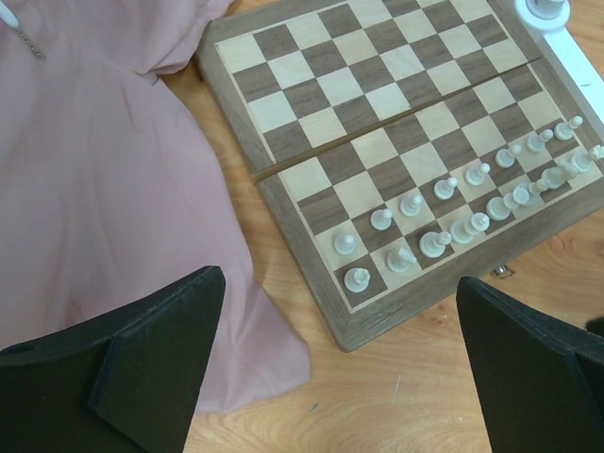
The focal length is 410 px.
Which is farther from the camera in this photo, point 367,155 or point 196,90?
point 196,90

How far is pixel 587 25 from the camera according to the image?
399mm

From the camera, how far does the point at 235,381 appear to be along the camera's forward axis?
0.284 meters

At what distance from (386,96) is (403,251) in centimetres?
14.0

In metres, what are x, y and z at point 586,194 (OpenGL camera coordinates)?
(0.241, 0.027, -0.322)

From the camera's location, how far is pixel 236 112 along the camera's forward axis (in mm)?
328

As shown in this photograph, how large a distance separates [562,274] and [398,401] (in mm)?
178

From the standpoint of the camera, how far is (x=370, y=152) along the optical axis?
32.4 centimetres

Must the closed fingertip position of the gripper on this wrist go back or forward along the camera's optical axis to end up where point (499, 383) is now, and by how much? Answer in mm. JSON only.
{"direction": "back", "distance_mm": 46}

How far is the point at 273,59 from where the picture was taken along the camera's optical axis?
0.342m

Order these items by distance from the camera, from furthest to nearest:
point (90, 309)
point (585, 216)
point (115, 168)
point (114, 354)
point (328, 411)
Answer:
point (585, 216), point (328, 411), point (115, 168), point (90, 309), point (114, 354)

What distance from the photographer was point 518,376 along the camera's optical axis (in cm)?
9.1

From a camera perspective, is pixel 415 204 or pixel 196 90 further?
pixel 196 90

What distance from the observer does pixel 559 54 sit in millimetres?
365

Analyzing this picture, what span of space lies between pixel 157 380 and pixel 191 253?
18.0cm

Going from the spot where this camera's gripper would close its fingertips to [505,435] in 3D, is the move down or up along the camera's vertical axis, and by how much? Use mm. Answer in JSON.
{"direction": "down", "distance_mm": 33}

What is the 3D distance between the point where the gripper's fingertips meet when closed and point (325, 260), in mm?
152

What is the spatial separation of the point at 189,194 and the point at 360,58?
186mm

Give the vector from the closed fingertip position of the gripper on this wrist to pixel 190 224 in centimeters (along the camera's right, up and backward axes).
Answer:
(-8.8, 2.2, -13.6)

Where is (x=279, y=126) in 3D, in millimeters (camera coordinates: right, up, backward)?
(-17, 79, -326)

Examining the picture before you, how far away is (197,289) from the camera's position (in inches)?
5.04

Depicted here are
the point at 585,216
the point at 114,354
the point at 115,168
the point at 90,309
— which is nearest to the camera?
the point at 114,354

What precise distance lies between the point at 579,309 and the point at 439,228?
145 mm

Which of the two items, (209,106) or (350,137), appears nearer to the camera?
(350,137)

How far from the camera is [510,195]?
30.5 centimetres

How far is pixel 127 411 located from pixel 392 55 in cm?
34.1

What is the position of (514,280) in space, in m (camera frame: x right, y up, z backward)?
(0.179, -0.046, -0.326)
